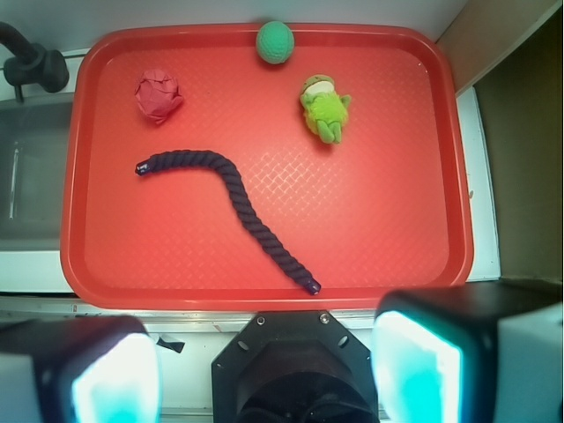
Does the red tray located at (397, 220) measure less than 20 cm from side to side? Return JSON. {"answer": false}
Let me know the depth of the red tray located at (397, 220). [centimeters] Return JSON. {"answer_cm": 30}
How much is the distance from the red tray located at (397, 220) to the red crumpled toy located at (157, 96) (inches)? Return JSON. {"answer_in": 11}
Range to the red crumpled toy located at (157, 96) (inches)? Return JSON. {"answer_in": 11}
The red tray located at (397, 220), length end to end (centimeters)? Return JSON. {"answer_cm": 41}
